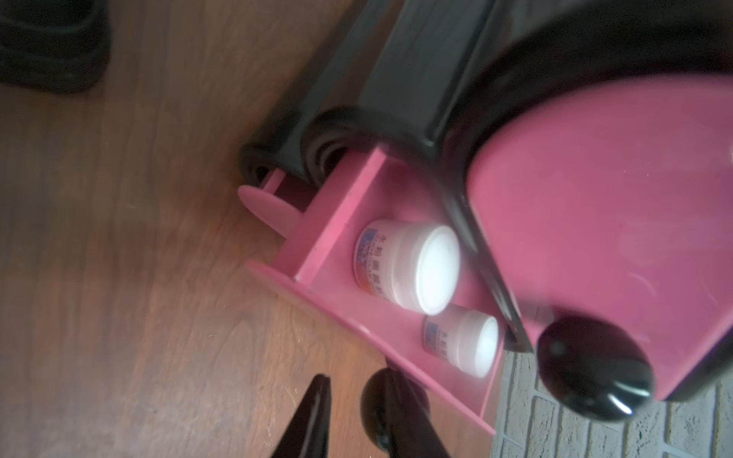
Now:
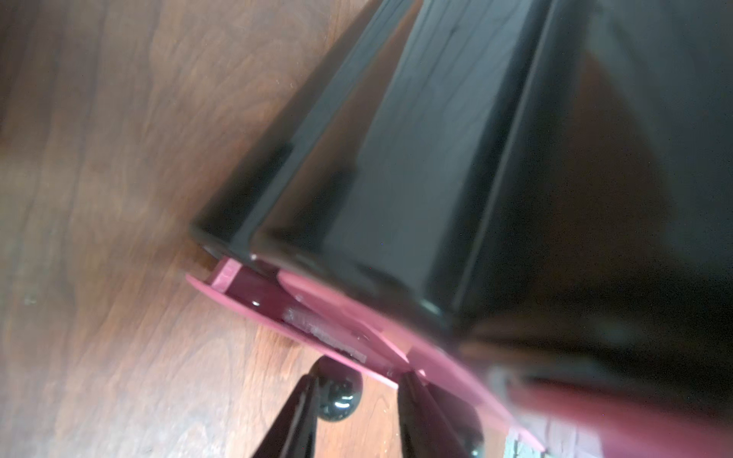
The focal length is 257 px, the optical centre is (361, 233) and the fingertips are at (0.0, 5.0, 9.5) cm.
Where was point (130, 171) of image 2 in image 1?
[193, 113]
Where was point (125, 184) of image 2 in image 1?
[189, 123]
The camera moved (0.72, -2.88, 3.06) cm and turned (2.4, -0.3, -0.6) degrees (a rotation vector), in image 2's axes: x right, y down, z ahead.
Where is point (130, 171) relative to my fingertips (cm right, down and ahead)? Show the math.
Match in image 1: (193, 113)
Lens distortion: small
Corrected for the turn = (193, 113) rotated by (-2.4, 0.3, 0.6) degrees = (199, 125)
Shift in x = 199 - 130 = 69 px
Pixels from centre = 199 - 361 = -162 px
Depth = (focal length * move right - pixels from centre * move ahead) / shift = (257 * 0.72 - (-162) * 3.06) / 69 = (185.04 - (-495.72)) / 69 = 680.76 / 69 = 9.9 cm
Right of the camera = (x - centre x) * depth / focal length = (130 - 361) * 9.9 / 257 = -8.9 cm
Down from the camera = (y - centre y) * depth / focal length = (171 - 233) * 9.9 / 257 = -2.4 cm
From the fingertips = (right, down, depth) - fingertips = (-8.9, -2.4, 9.9) - (0.0, 5.0, 9.5) = (-8.9, -7.4, 0.4) cm
Between the fingers? no
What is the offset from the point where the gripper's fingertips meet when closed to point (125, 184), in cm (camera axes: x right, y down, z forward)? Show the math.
Match in image 1: (189, 123)
Lens distortion: small
Corrected for the turn = (189, 123) rotated by (-2.4, 0.3, 0.6) degrees = (195, 134)
Shift in x = 195 - 125 = 70 px
Pixels from centre = 195 - 361 = -166 px
Depth = (focal length * move right - pixels from centre * move ahead) / shift = (257 * 0.72 - (-166) * 3.06) / 70 = (185.04 - (-507.96)) / 70 = 693 / 70 = 9.9 cm
Right of the camera = (x - centre x) * depth / focal length = (125 - 361) * 9.9 / 257 = -9.1 cm
Down from the camera = (y - centre y) * depth / focal length = (184 - 233) * 9.9 / 257 = -1.9 cm
From the fingertips = (right, down, depth) - fingertips = (-9.1, -1.9, 9.9) - (0.0, 5.0, 9.5) = (-9.1, -6.9, 0.4) cm
Between the fingers? no
